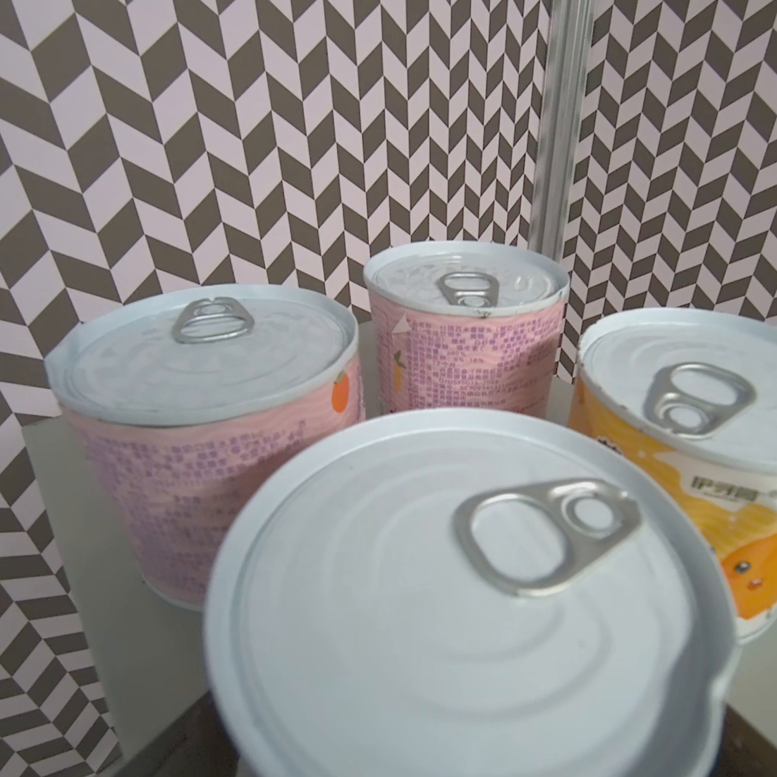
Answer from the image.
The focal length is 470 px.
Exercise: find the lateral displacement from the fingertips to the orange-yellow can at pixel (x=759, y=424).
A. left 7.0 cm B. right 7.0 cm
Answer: B
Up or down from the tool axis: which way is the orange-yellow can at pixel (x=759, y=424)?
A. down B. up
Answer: B
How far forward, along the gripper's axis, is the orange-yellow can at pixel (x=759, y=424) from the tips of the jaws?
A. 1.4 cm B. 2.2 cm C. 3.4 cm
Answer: C
